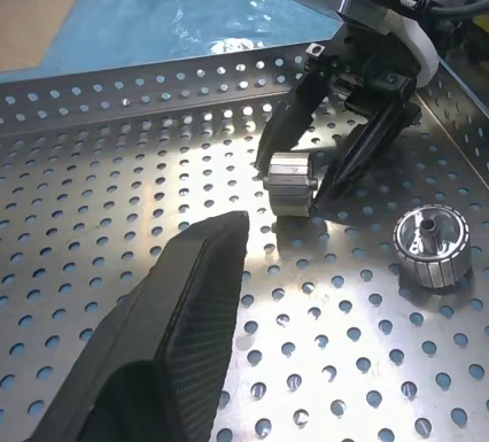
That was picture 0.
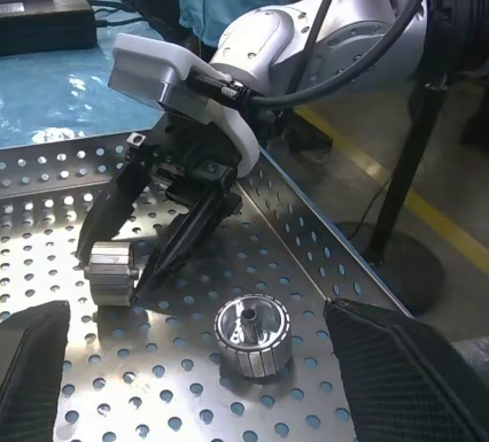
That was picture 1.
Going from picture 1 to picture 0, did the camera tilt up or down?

Down

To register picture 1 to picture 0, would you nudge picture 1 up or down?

Up

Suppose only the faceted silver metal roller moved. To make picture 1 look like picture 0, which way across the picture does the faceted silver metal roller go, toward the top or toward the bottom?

Toward the top

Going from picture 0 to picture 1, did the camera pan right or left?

Right

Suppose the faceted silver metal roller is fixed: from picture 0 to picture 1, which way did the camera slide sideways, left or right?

Right

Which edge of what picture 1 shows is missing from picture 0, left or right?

Right

